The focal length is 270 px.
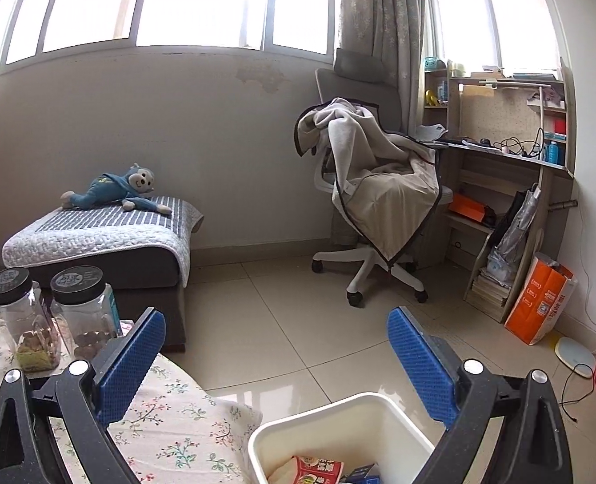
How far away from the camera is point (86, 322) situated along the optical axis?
29.2 cm

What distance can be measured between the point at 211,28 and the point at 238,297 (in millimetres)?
1242

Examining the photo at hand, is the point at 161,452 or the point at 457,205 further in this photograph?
the point at 457,205

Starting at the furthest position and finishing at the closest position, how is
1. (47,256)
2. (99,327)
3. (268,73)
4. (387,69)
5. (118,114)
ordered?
1. (387,69)
2. (268,73)
3. (118,114)
4. (47,256)
5. (99,327)

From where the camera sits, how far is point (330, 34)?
117.4cm

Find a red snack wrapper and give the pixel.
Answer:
(309, 482)

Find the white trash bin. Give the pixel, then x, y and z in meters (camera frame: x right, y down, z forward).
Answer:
(407, 422), at (0.160, 0.255, 0.306)

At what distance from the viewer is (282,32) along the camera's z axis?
1078mm

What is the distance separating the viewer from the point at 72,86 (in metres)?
0.732

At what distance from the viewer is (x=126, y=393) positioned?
0.219ft

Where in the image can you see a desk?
(509, 157)

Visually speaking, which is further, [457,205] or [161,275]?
[457,205]

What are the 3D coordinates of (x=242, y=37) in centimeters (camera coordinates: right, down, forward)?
(-24.9, -98.8, 103.2)

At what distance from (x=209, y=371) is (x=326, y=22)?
66.21 inches

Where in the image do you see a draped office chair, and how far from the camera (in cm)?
(376, 193), 86.8 cm

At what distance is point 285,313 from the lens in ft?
3.270

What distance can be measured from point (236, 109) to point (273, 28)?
1.544 feet

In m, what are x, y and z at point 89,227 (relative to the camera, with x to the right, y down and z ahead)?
(-0.552, -0.035, 0.576)

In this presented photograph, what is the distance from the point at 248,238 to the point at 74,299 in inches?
42.88

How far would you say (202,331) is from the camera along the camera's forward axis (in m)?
0.845

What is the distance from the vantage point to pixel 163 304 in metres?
0.640
